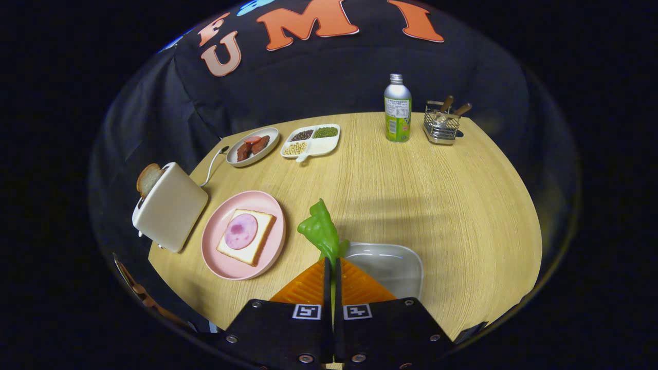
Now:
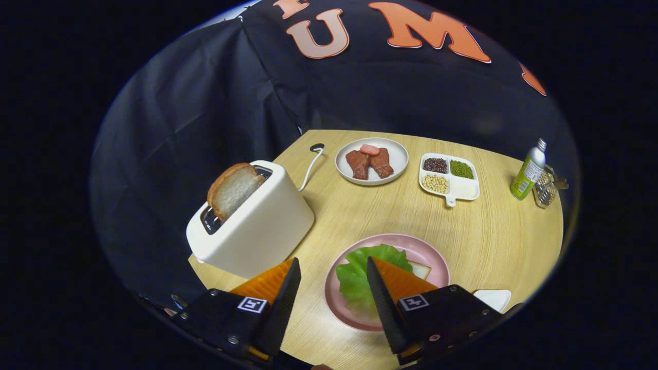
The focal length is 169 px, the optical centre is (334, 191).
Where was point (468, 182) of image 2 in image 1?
[326, 140]
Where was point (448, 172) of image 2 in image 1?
[310, 138]
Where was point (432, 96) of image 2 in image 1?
[309, 81]
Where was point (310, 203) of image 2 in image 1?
[208, 189]
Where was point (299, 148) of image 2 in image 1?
[212, 154]
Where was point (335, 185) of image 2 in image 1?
[227, 172]
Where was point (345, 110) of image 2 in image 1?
[250, 113]
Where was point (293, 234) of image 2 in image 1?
[190, 209]
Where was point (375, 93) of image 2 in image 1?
[266, 93]
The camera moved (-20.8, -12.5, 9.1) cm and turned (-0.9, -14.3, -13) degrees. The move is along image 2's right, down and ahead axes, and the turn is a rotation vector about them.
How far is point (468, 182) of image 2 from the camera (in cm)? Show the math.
In image 1: (326, 140)
Lens distortion: too large to triangulate
Depth ≈ 32.2 cm
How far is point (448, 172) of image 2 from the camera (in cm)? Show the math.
In image 1: (310, 138)
Lens distortion: too large to triangulate
Depth ≈ 36.2 cm
